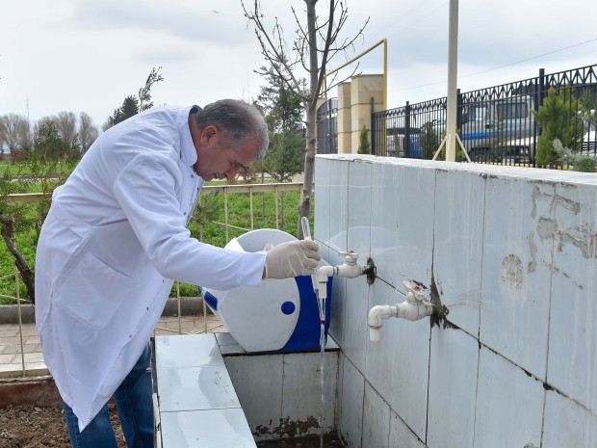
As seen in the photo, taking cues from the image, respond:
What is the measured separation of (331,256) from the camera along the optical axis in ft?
9.46

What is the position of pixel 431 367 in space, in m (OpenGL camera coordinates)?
(0.38, -0.41, -1.86)

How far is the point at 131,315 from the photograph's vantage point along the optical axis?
92.3 inches

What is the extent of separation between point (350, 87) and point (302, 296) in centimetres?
1484

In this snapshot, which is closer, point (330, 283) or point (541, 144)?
point (330, 283)

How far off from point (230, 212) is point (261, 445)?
753 cm

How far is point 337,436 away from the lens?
2.82 metres

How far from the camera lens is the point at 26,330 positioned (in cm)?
575

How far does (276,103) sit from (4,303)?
23.2ft

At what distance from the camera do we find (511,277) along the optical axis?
1.41 metres

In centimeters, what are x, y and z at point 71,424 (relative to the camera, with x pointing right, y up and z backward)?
(-82, -73, -237)

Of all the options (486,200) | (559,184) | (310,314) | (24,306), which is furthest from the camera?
(24,306)

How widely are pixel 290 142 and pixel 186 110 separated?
35.3 feet

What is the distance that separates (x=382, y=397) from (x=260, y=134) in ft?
3.29

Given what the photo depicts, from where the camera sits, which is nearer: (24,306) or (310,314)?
(310,314)

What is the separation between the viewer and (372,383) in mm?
2368

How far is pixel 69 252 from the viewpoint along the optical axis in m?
2.22

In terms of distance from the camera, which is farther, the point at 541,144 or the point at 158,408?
the point at 541,144

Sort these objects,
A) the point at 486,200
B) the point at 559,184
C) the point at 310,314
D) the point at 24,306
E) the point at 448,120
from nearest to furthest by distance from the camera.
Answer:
the point at 559,184, the point at 486,200, the point at 310,314, the point at 448,120, the point at 24,306

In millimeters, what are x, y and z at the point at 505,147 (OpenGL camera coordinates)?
(3124, 1151, -9776)

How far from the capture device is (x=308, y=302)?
2730 mm

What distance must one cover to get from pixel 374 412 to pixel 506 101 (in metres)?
7.96

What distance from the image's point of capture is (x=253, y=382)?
2.77 m
